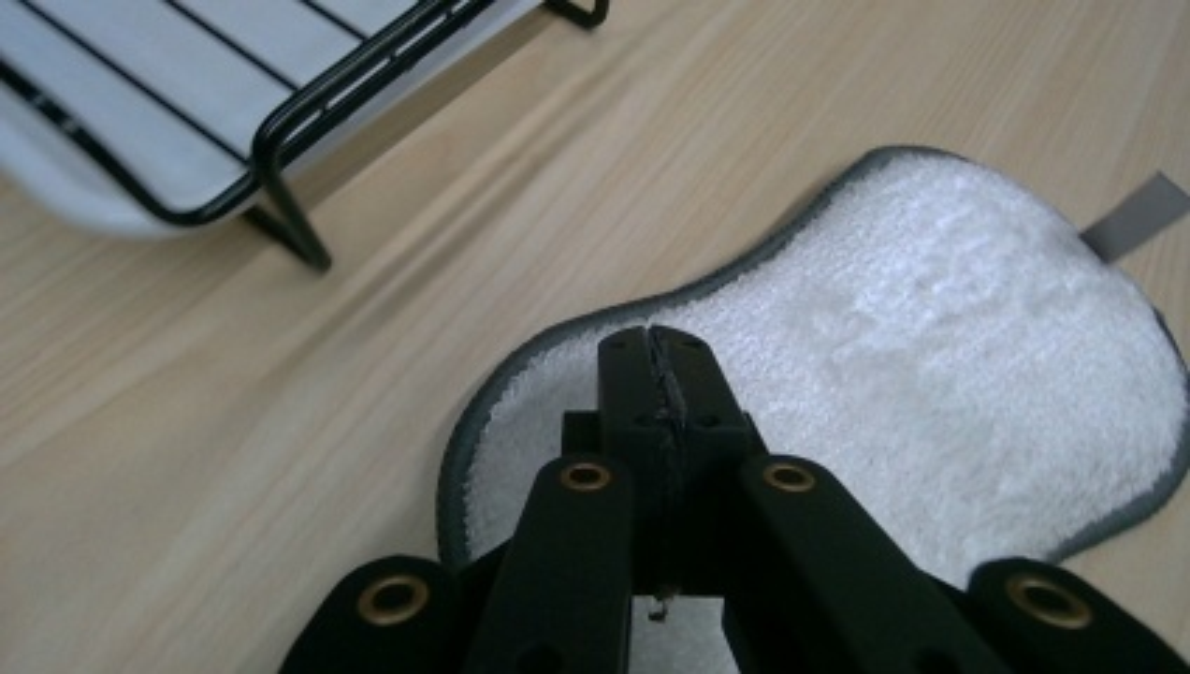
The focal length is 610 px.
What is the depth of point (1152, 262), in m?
0.166
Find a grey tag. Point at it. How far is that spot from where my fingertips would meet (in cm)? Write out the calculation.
Where the fingertips would meet: pixel (647, 377), depth ≈ 11.4 cm
Grey tag: pixel (1152, 209), depth ≈ 16.4 cm
Ahead = object depth - fingertip depth = 16.4 - 11.4 = 5.0 cm
Right of the fingertips ≈ 14.1 cm
Down from the fingertips ≈ -4.2 cm
Distance = √(ahead² + right² + down²) = √(5.0² + 14.1² + (-4.2)²) = 15.5 cm
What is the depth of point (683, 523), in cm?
8.1
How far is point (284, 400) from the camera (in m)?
0.126
